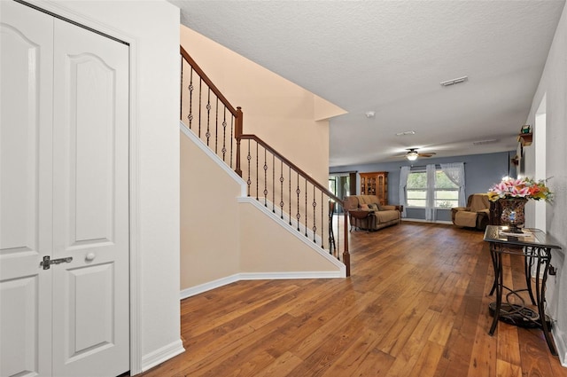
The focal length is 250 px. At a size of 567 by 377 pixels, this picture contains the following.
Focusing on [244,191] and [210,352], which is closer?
[210,352]

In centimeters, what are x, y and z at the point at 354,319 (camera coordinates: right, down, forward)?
(66, 120, 226)

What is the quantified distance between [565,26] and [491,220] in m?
6.91

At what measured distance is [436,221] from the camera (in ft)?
30.6

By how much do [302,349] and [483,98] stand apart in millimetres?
4022

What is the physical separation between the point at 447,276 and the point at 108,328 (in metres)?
3.91

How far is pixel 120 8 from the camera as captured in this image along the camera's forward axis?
1540mm

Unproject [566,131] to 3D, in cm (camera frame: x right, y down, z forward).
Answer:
(198, -40, 172)

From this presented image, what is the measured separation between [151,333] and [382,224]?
23.9 feet

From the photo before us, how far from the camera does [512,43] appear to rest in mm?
2209

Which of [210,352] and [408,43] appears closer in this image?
[210,352]

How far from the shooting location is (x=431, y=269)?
148 inches

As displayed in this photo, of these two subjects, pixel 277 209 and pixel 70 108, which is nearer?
pixel 70 108

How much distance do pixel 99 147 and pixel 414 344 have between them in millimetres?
2582

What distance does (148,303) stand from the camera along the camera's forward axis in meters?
1.65

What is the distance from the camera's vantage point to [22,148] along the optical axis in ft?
4.08

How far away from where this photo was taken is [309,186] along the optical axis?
4570mm

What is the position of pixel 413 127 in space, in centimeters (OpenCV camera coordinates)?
(266, -125, 505)

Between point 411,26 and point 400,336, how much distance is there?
8.28ft

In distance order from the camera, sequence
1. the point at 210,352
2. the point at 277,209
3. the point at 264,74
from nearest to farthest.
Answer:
the point at 210,352
the point at 277,209
the point at 264,74

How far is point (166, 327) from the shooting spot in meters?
1.73

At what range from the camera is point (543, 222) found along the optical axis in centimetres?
338

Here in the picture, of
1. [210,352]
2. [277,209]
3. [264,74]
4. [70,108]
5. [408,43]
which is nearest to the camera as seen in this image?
[70,108]
